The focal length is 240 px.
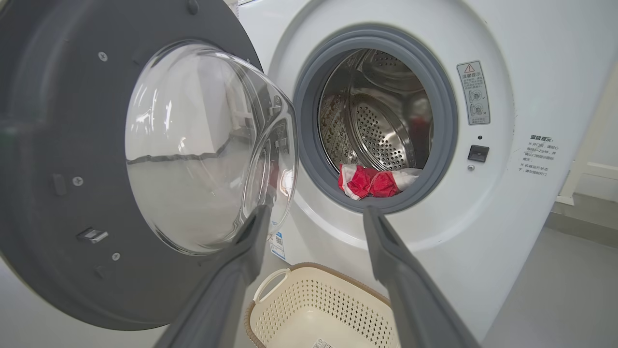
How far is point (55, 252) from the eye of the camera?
173 millimetres

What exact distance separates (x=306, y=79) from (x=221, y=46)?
7.44 inches

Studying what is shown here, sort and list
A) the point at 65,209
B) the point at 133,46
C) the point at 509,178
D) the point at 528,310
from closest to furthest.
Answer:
the point at 65,209 < the point at 133,46 < the point at 509,178 < the point at 528,310

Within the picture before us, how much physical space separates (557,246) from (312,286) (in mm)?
899

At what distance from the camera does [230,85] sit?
11.71 inches

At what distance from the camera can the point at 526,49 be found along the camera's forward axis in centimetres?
24.0

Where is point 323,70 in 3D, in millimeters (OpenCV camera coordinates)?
(31, -241, 467)

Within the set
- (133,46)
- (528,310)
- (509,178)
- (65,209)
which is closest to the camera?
(65,209)

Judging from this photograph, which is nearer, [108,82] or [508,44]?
[108,82]

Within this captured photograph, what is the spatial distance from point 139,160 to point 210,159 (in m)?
0.071

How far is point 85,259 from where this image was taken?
0.631 ft

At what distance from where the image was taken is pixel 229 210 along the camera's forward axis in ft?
1.018

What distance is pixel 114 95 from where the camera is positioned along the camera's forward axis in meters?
0.203

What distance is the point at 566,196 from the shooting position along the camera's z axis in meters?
0.903

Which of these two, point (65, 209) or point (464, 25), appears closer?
point (65, 209)

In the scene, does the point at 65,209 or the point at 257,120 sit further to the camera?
the point at 257,120

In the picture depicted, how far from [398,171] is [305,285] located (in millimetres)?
365

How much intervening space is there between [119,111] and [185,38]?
0.123 metres

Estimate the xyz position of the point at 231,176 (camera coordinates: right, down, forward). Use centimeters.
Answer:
(-9.8, -2.0, 30.4)

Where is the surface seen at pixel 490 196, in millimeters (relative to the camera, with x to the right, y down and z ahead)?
(252, 6, 320)

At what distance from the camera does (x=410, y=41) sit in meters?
0.328

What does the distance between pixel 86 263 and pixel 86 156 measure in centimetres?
9.0

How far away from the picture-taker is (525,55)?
0.796ft
